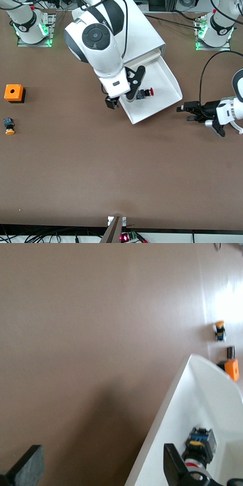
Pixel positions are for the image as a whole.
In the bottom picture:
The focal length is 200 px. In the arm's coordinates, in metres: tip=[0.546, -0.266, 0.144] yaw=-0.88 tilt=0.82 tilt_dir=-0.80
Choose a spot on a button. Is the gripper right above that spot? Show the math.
Button: at (200, 444)
Where the gripper would land: (26, 418)
Offset right in the image ≈ 0.198 m
Offset up in the image ≈ -0.056 m
Image right, in the arm's axes = (cos(yaw), sin(yaw)) = (cos(-0.88), sin(-0.88)) = (0.637, -0.771)
Image up, in the arm's axes = (-sin(yaw), cos(yaw)) = (0.771, 0.637)
Move = offset right · image right + offset up · image up = 0.198 · (0.637, -0.771) + (-0.056) · (0.771, 0.637) = (0.083, -0.188) m
Target = tip + move = (0.546, -0.266) + (0.083, -0.188) = (0.629, -0.454) m
Distance to move = √(0.083² + (-0.188)²) = 0.206 m
Lined up (within 0.02 m)? 0.206 ≥ 0.02, so no
